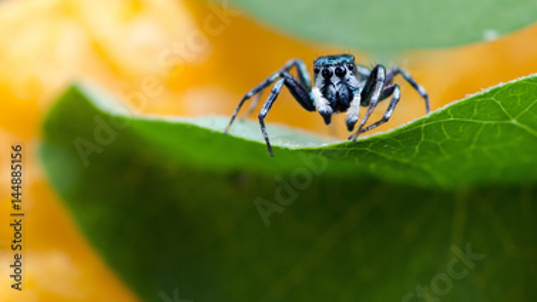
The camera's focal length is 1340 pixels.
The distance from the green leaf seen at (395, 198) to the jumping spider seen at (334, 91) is 1.3 cm.
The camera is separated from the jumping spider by 8.1 cm.
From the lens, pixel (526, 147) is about 6.6 cm away.
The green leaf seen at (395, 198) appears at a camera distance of 7.0 cm.
